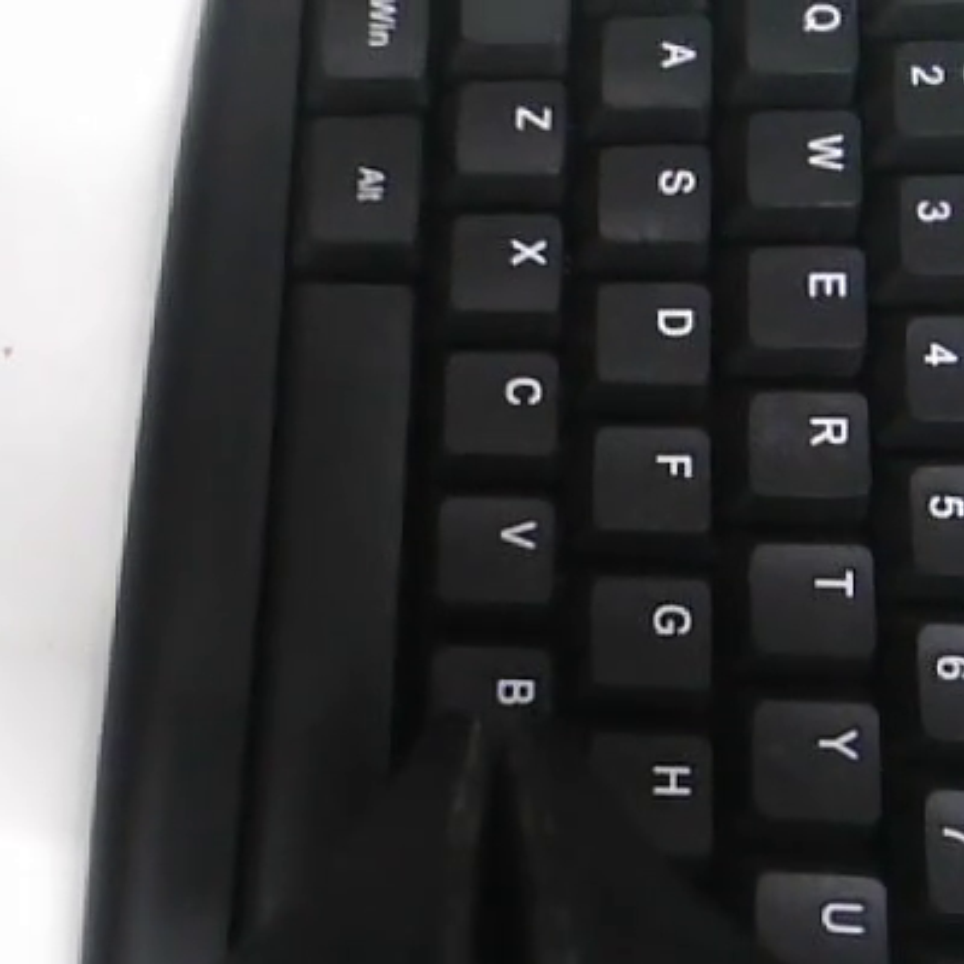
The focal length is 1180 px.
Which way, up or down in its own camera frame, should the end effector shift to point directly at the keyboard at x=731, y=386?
up
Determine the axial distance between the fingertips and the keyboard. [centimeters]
about 4.7 cm
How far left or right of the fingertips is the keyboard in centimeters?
3.1 cm right
